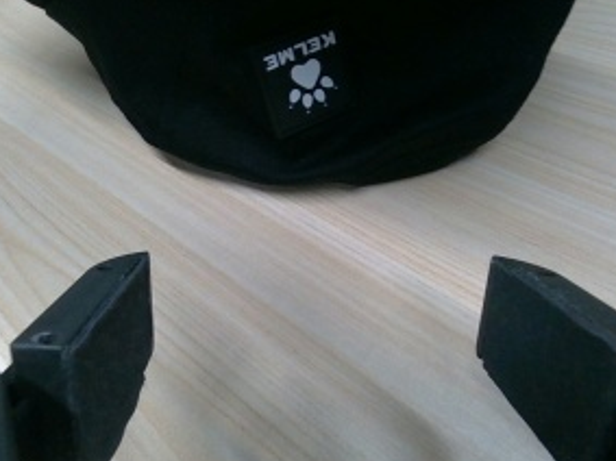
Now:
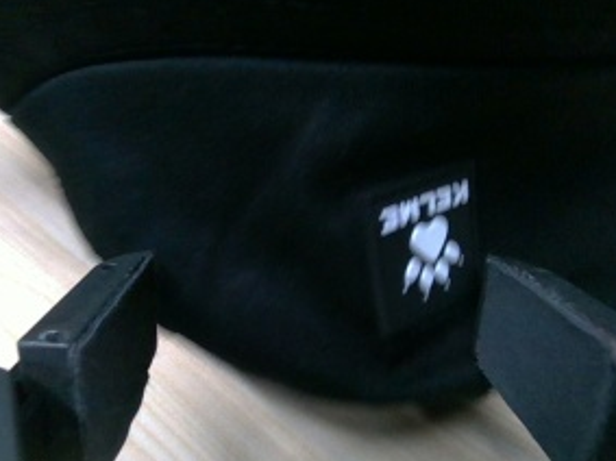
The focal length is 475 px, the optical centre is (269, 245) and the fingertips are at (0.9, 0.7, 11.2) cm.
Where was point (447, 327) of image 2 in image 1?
[333, 135]
